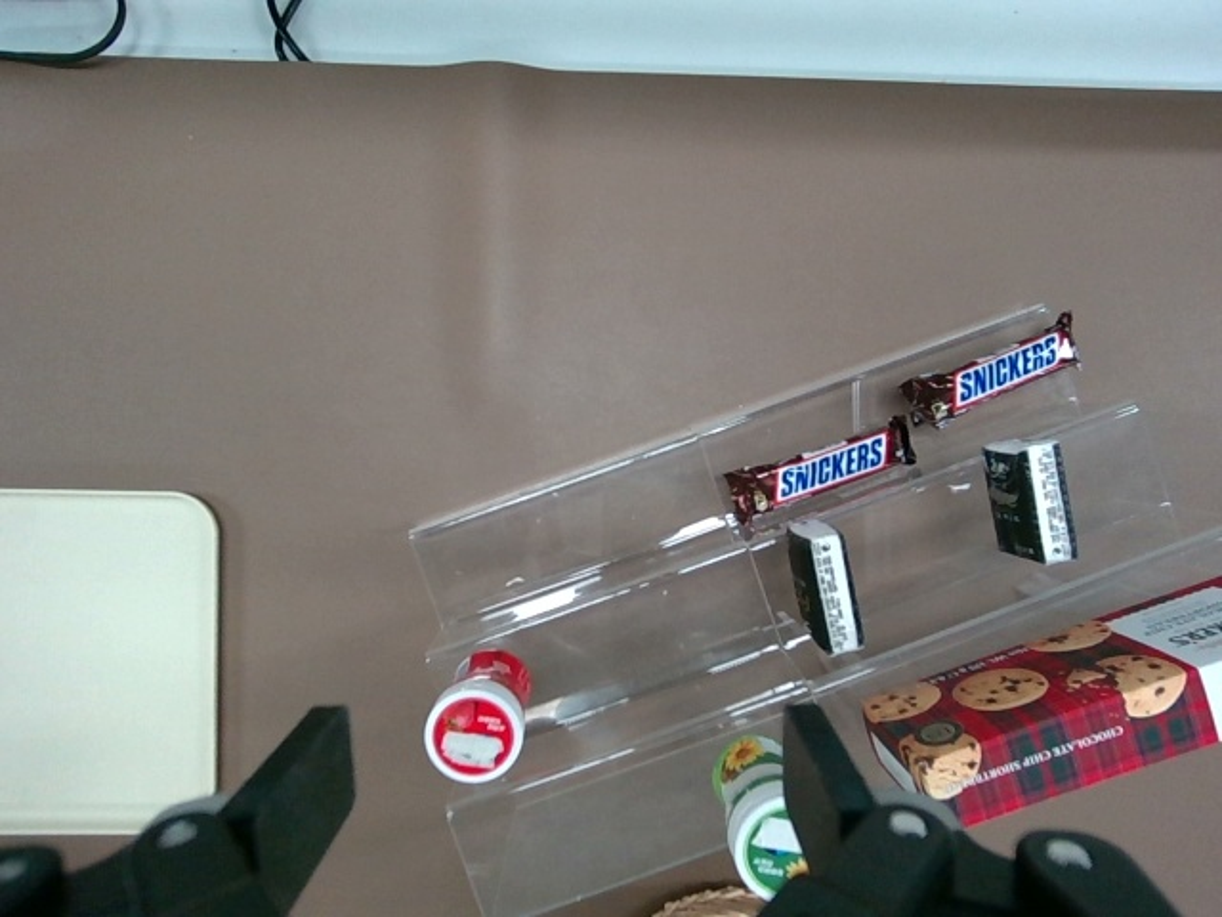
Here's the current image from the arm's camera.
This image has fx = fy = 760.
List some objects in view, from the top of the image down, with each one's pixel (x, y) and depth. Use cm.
1. chocolate bar: [938, 398], 52.8 cm
2. chocolate bar: [1026, 480], 45.3 cm
3. chocolate bar: [762, 488], 50.3 cm
4. chocolate bar: [820, 564], 44.3 cm
5. clear plastic organizer: [653, 629], 59.0 cm
6. white bottle: [474, 732], 40.5 cm
7. white bottle: [762, 841], 35.6 cm

